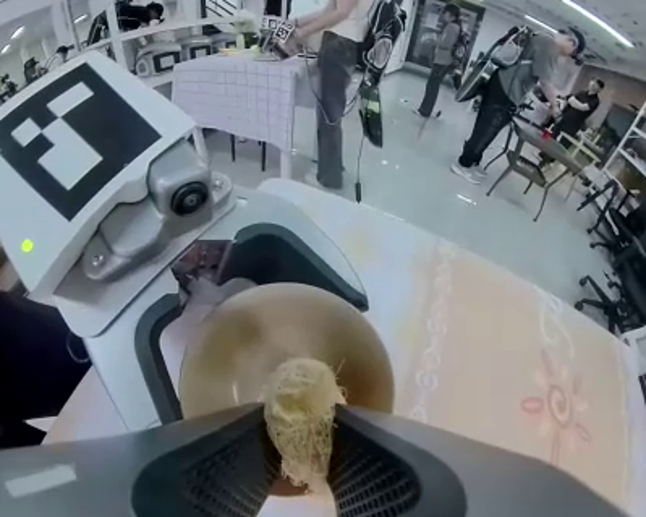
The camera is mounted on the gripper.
> Tell me the distance between point 416,89 and point 162,162.
A. 5034 mm
B. 9486 mm
C. 1418 mm
D. 2672 mm
A
> Give me the depth of point 201,358.
A. 127 mm
B. 60 mm
A
> Say the depth of point 88,224.
A. 68 mm
B. 47 mm
A
> What is the distance between point 88,224 and point 475,386, measured point to point?
A. 479 mm
B. 269 mm
B
